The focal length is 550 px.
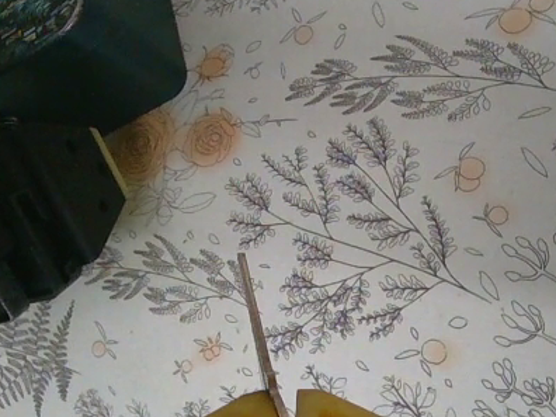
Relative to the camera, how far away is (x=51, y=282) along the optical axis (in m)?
0.210

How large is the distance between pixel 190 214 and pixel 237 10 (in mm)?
103

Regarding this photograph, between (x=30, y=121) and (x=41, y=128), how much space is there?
0.043 metres

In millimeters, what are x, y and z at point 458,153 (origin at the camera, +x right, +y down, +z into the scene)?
(69, -21, 210)

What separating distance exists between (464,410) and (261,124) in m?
0.145

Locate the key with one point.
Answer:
(259, 337)

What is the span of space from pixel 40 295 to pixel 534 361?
18.3cm

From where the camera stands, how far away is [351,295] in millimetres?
217

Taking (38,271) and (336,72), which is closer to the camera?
(38,271)

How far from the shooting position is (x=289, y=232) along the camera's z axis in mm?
235

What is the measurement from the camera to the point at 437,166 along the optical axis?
213 mm

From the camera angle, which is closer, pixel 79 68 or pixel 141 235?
pixel 79 68

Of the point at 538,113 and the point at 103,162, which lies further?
the point at 103,162

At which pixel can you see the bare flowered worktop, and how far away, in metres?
(500, 159), 0.203 metres

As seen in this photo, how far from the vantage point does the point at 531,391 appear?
183mm

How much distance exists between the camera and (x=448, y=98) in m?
0.216

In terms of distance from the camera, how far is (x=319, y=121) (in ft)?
0.784

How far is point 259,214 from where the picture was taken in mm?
243

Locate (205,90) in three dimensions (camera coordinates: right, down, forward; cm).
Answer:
(-3.5, -5.8, 27.0)
